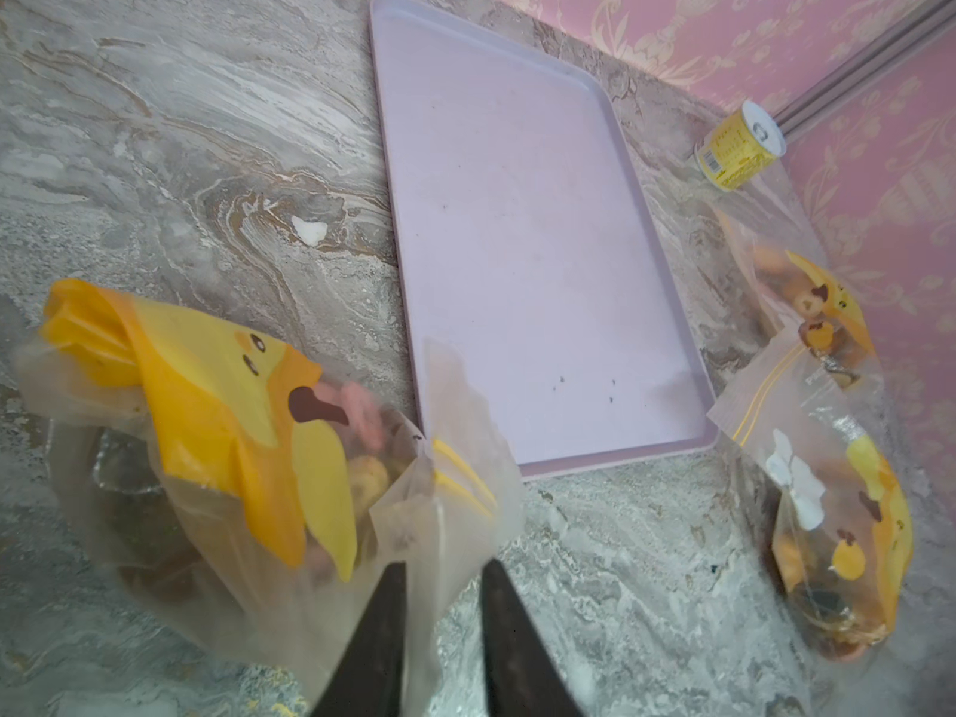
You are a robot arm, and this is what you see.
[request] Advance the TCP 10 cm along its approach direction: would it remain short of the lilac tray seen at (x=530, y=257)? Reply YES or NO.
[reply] YES
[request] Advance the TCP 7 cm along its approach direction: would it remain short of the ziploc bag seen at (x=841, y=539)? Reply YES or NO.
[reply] YES
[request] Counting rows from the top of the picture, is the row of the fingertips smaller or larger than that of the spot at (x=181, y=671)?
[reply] The row number is smaller for the fingertips.
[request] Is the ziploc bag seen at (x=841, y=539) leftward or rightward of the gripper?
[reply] Right.
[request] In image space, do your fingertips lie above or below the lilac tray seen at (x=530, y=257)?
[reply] In the 2D image, the fingertips are below the lilac tray seen at (x=530, y=257).
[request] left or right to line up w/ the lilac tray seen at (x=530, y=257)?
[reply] Right, judging by the image.
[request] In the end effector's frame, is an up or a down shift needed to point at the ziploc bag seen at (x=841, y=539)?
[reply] It's down.
